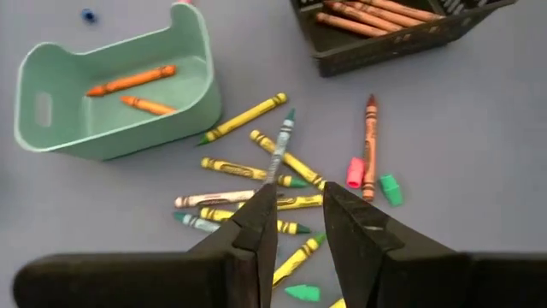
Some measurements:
distance from camera to the point at x=319, y=230? No need to be exact. Don't use digits. Two hundred fourteen millimetres.
What is the depth value of the point at x=420, y=25? No need to be exact. Don't use digits. Two hundred three millimetres.
Work out how far the point at x=492, y=288 is from the camera's viewpoint. No need to be exact. Don't use digits. Thirty-six millimetres.
How far back from the lens is the point at x=36, y=136? No need to be exact. Don't use digits. Two hundred thirteen millimetres.
Depth reading at the point at x=132, y=82? No need to be exact. Don't use digits. Two hundred sixty-nine millimetres.
Which of the two, the point at x=36, y=22 or the point at x=402, y=85, is further from the camera? The point at x=36, y=22.
